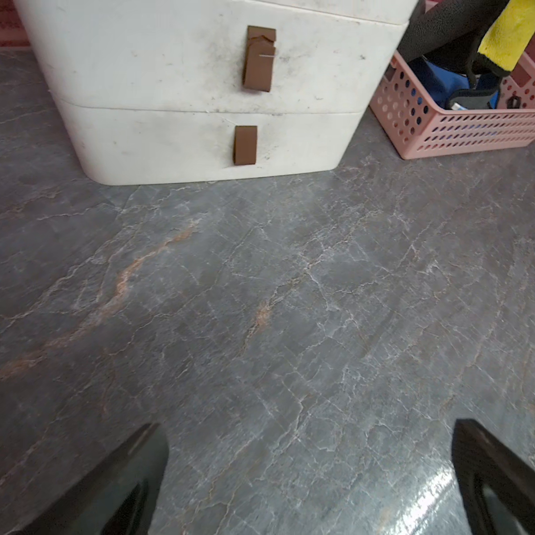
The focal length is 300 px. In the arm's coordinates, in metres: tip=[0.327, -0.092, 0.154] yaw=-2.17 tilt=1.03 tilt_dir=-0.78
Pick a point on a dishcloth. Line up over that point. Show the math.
Dishcloth: pixel (509, 32)
Spot straight below the gripper: (250, 446)
Gap right in the picture ≈ 0.231 m
Gap up in the picture ≈ 0.377 m
Picture right, in the arm's axes = (cos(yaw), sin(yaw)) = (cos(-2.17), sin(-2.17)) = (-0.564, -0.826)
Picture up, in the arm's axes = (-sin(yaw), cos(yaw)) = (0.826, -0.564)
Move = gap right * picture right + gap up * picture up = 0.231 * (-0.564, -0.826) + 0.377 * (0.826, -0.564) = (0.181, -0.403) m
Target = tip + move = (0.327, -0.092) + (0.181, -0.403) = (0.508, -0.495) m
Length of the move = sqrt(0.181^2 + (-0.403)^2) = 0.442 m
Already lined up (within 0.02 m)? 0.442 >= 0.02, so no
